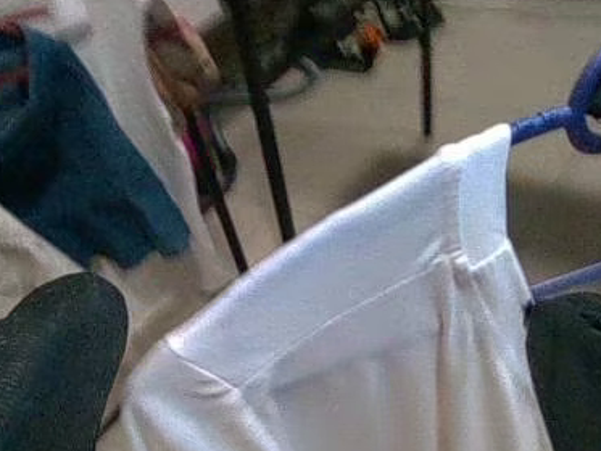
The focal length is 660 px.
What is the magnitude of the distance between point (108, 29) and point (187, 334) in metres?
0.583

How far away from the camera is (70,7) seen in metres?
0.768

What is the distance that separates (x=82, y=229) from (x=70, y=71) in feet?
0.730

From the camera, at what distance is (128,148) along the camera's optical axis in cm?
80.1

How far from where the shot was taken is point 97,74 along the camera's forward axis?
0.824m

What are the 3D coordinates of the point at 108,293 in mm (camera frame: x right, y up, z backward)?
(-28, -10, -93)

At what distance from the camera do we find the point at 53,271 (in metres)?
0.744

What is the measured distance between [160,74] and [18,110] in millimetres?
181

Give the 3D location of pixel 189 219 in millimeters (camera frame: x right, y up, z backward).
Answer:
(-163, 5, -954)

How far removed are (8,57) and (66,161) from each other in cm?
14.4

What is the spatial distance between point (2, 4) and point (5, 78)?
10.4 cm

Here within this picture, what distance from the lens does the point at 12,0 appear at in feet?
2.526

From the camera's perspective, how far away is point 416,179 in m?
0.328

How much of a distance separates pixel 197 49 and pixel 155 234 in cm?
24.0

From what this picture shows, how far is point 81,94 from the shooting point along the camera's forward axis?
75.3 cm

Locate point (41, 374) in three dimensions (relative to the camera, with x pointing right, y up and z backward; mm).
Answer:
(-29, -17, -70)

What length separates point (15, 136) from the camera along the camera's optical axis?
720 mm

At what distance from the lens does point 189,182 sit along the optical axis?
0.927m
